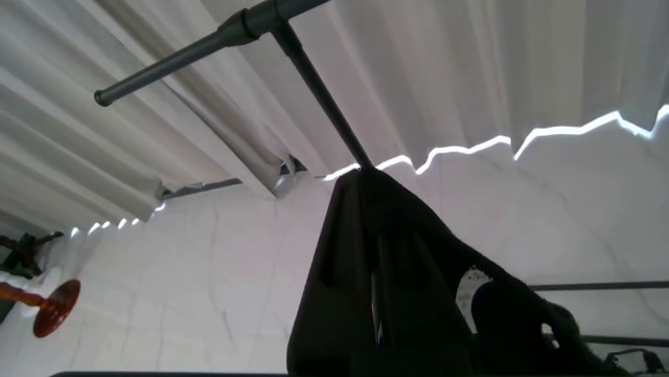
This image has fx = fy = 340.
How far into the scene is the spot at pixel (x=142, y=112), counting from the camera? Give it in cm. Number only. 168.1
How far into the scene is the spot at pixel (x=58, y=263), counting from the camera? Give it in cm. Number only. 260.8
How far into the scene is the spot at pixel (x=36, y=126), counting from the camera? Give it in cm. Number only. 181.2
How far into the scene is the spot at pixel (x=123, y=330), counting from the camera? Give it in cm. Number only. 187.9
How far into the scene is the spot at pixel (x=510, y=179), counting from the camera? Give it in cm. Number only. 134.3
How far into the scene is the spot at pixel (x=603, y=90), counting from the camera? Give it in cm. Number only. 118.8
